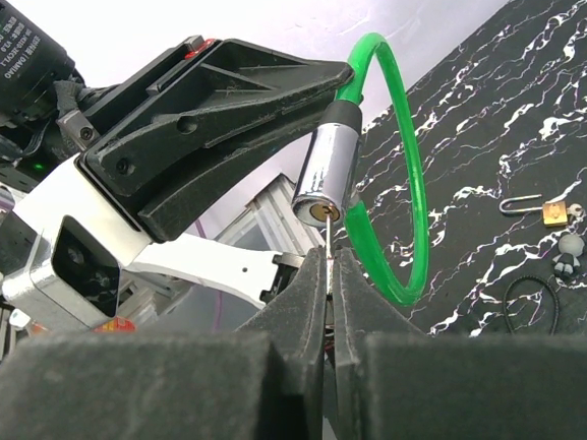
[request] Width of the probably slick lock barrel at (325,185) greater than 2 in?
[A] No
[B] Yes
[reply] [A] No
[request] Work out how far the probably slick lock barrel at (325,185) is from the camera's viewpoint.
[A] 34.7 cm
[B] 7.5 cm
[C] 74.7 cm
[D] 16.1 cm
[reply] [D] 16.1 cm
